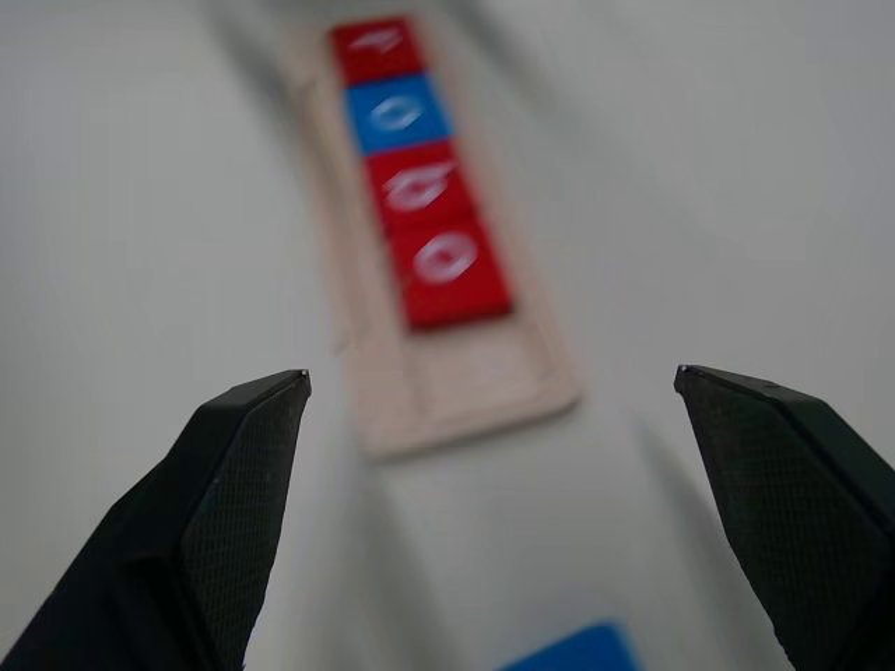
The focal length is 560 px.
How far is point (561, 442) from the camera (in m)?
0.144
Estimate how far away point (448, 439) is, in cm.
14.4
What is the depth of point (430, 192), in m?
0.170
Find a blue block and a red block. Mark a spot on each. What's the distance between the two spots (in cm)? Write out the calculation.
Blue block: pixel (396, 112), depth ≈ 18.4 cm
Red block: pixel (374, 49), depth ≈ 19.6 cm
Difference in the image plane ≈ 2.9 cm
Depth difference = 19.6 - 18.4 = 1.2 cm
Straight-line distance = √(difference in the image plane² + depth difference²) = √(2.9² + 1.2²) = 3.1 cm
